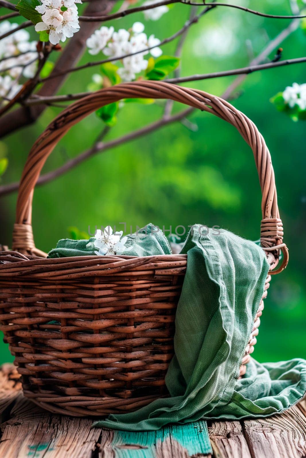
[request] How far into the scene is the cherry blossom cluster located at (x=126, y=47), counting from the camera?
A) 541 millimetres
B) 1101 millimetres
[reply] B)
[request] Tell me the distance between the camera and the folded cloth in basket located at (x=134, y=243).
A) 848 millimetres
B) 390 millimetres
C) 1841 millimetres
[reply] A)
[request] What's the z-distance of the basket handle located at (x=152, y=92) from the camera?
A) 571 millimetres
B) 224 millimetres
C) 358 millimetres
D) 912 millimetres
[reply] D)
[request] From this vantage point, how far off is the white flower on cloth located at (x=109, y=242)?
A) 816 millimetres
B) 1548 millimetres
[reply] A)
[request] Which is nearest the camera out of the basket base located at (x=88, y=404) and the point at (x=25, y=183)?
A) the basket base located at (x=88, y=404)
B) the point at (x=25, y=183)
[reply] A)
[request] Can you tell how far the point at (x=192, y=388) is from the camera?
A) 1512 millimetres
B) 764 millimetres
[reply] B)
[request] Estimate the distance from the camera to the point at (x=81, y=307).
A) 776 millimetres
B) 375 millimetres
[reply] A)
